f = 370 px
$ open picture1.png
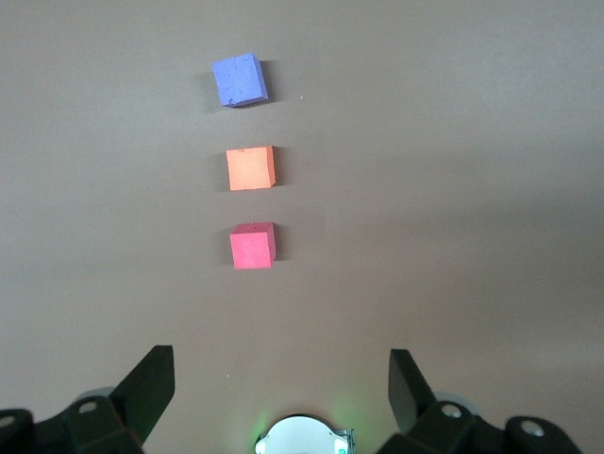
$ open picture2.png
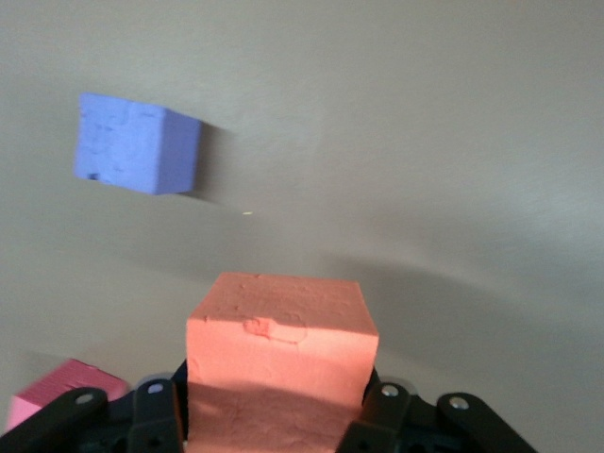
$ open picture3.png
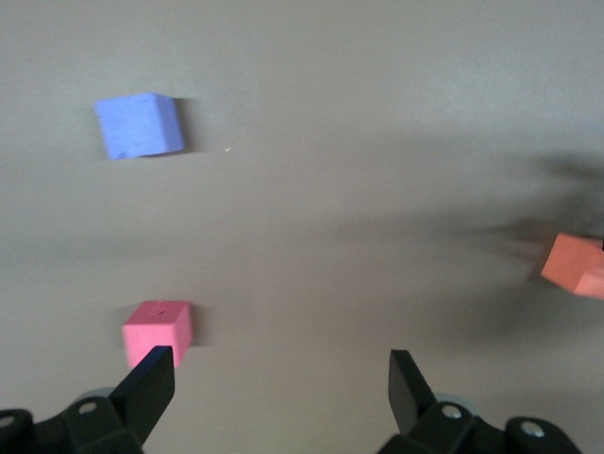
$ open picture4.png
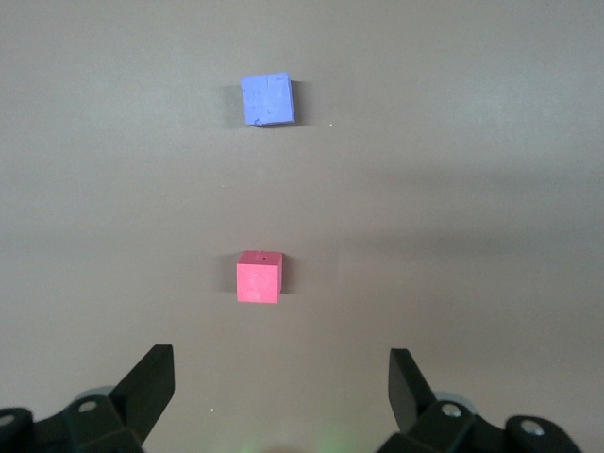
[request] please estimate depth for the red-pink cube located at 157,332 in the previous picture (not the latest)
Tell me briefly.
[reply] It's about 432 mm away.
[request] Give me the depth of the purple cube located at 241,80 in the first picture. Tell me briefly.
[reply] I'd say 511 mm.
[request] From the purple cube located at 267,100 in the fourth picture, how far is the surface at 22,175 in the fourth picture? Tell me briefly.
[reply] Best guess: 405 mm.
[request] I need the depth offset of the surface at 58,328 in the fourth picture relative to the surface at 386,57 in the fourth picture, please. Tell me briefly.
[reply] Looks like 121 mm.
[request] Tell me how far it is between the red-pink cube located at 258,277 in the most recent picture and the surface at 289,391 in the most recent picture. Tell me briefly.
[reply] It comes to 246 mm.
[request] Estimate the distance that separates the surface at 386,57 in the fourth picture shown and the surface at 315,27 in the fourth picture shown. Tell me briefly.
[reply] About 106 mm apart.
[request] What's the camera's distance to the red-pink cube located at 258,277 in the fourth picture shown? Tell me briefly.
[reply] About 526 mm from the camera.
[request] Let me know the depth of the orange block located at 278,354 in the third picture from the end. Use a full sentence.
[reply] The camera is 120 mm from the orange block located at 278,354 in the third picture from the end.
